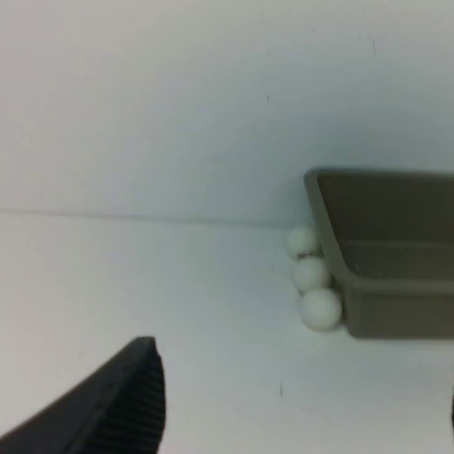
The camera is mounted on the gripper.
width of the ball located at <320, 308>:
3.8 cm
range to the ball located at <320, 308>:
51.9 cm
